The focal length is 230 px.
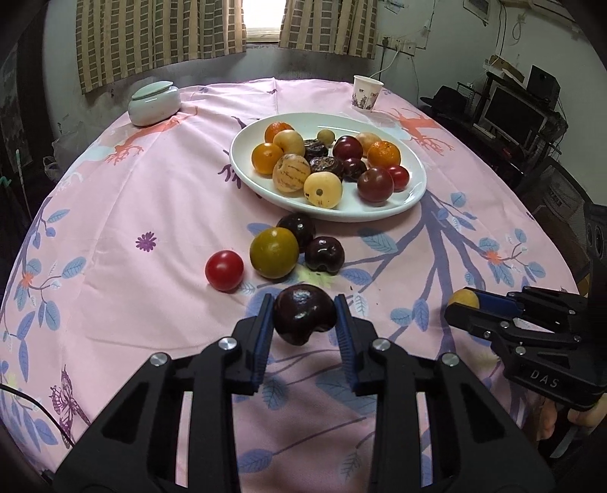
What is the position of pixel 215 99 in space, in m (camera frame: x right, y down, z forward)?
(-0.220, -0.355, 0.477)

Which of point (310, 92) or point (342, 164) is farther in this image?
point (310, 92)

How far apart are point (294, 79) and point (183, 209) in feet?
3.630

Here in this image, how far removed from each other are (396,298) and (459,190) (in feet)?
0.797

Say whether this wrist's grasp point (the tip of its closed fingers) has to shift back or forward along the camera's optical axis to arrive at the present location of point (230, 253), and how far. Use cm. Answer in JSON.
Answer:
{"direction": "forward", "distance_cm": 4.5}

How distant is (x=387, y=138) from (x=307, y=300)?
32.2 centimetres

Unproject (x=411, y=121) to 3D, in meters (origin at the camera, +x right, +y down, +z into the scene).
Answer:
(0.256, -0.281, 0.457)

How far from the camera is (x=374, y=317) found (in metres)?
0.172

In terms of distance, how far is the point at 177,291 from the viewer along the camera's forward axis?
171mm

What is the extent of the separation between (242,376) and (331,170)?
224mm

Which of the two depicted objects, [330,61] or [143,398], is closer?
[143,398]

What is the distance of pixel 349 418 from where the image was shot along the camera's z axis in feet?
0.393

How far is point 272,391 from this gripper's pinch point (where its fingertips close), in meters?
0.069

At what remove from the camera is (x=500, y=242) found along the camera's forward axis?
0.235m

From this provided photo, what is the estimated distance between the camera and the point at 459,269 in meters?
0.209

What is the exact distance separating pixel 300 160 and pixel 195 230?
128 millimetres

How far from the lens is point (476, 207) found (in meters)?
0.281

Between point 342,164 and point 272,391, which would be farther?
point 342,164

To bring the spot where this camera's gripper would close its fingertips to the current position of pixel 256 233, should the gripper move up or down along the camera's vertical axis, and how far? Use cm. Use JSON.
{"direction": "up", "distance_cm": 4.2}

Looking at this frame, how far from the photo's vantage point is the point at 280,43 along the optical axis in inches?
29.28

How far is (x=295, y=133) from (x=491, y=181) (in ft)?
1.242

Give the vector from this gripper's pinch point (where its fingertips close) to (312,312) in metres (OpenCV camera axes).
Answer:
(0.005, -0.001, -0.023)

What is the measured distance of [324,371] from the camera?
143 mm

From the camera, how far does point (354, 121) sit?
35.7cm

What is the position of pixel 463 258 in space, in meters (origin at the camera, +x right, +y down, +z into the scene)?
(0.181, 0.020, 0.219)

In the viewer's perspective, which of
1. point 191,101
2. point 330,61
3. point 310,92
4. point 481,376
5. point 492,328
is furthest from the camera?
point 330,61

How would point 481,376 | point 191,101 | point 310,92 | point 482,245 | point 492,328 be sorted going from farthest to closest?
point 310,92
point 191,101
point 482,245
point 481,376
point 492,328
